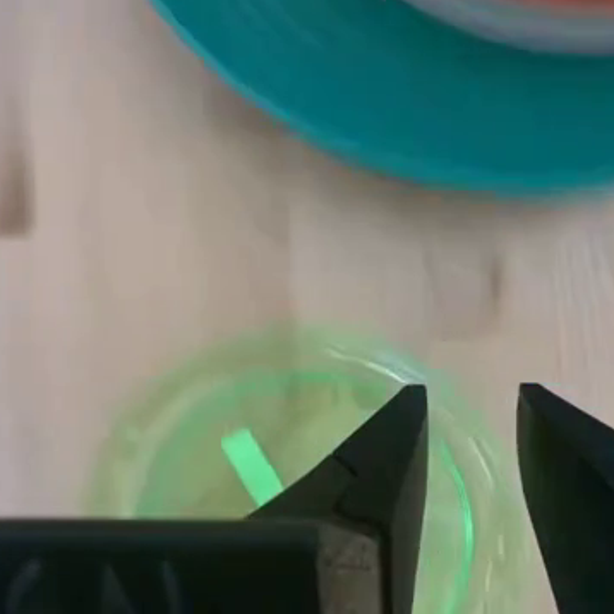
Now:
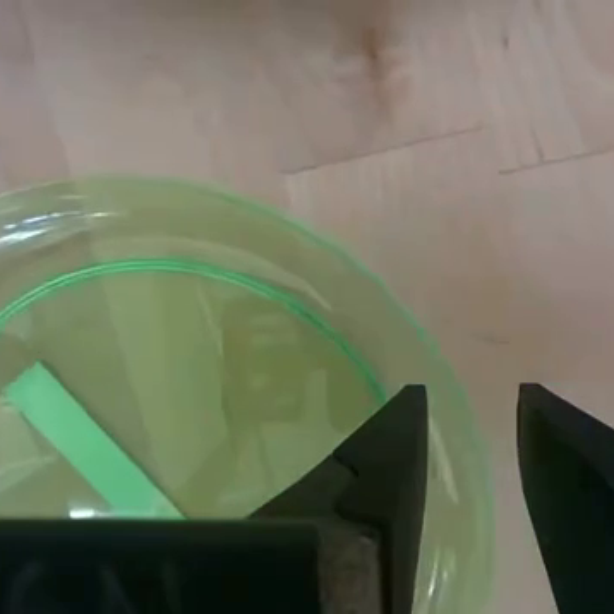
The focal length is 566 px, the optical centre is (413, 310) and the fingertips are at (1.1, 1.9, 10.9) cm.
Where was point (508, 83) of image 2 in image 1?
[570, 306]
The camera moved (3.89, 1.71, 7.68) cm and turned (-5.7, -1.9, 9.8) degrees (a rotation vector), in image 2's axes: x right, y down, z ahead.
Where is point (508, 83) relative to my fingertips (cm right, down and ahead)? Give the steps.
Same point in image 1: (570, 306)
Lens distortion: small
Without the rotation = (570, 306) rotated by (5.7, 1.9, -9.8) degrees = (584, 221)
Disparity in y = 221 - 83 = 138 px
Pixels from centre = 221 - 310 = -89 px
Depth = (focal length * move down - pixels from centre * move ahead) / disparity = (566 * 1.71 - (-89) * 7.68) / 138 = (967.86 - (-683.52)) / 138 = 1651.38 / 138 = 12.0 cm
Right of the camera = (x - centre x) * depth / focal length = (508 - 413) * 12.0 / 566 = 2.0 cm
Down from the camera = (y - centre y) * depth / focal length = (83 - 310) * 12.0 / 566 = -4.8 cm
From the fingertips = (right, down, depth) - fingertips = (2.0, -4.8, 12.0) - (1.1, 1.9, 10.9) = (0.9, -6.7, 1.1) cm
Would the fingertips close on that exact spot? no
